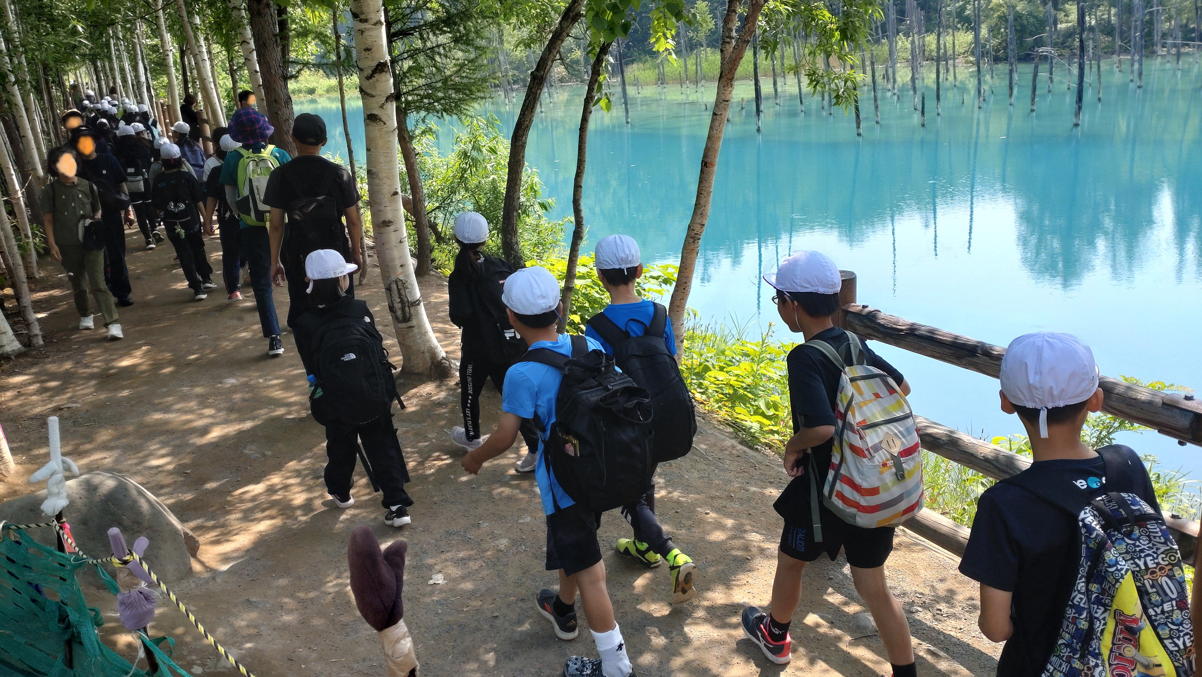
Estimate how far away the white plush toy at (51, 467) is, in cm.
220.5
